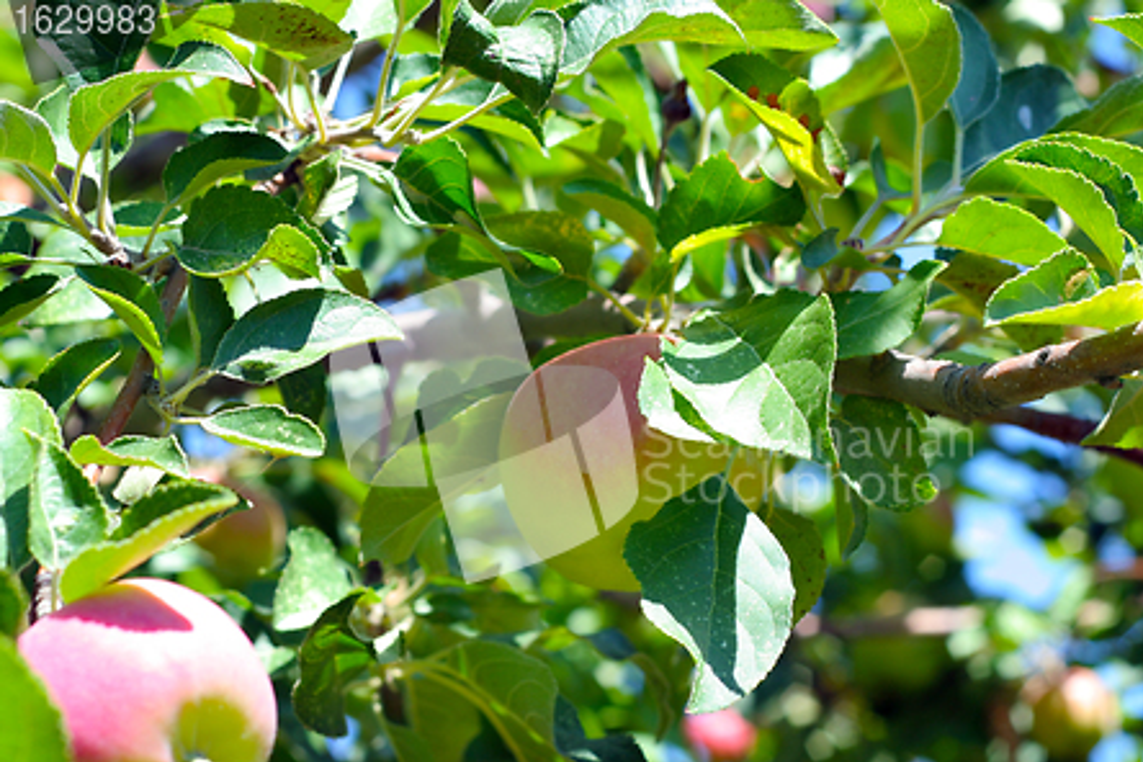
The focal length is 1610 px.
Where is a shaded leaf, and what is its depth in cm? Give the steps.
Pixel: (714, 588)
Edges: (686, 492), (747, 693)
Span in the image = sqrt((747 - 686)**2 + (693 - 492)**2) = 210 px
Actual span ~ 5.9 cm
Depth = focal length * actual span / span in the image = 1610 * 5.9 / 210 = 45.2 cm
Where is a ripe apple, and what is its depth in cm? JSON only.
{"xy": [150, 704], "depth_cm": 38.6}
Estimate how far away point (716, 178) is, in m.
0.50
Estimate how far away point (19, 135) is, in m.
0.43
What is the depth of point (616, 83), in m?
0.60
